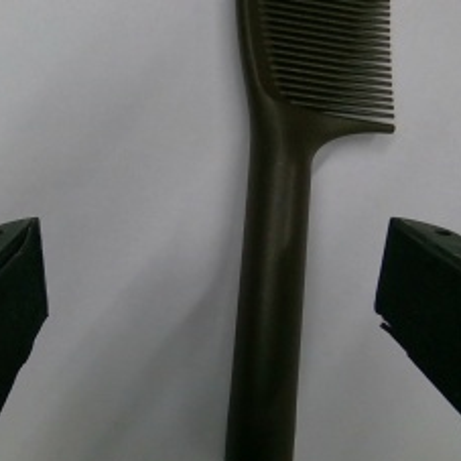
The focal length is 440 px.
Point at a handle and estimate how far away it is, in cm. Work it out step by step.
Position in the image: (260, 421)
Edge pixels: (239, 301), (302, 305)
Apparent size = √((302 − 239)² + (305 − 301)²) = 63 px
True size ≈ 1.8 cm
Depth = focal length × true size / apparent size = 440 × 1.8 / 63 = 12.6 cm
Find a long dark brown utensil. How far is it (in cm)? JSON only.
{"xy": [315, 45], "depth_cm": 14.0}
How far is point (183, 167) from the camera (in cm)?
14.2
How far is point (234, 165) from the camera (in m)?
0.14
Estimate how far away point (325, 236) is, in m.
0.14
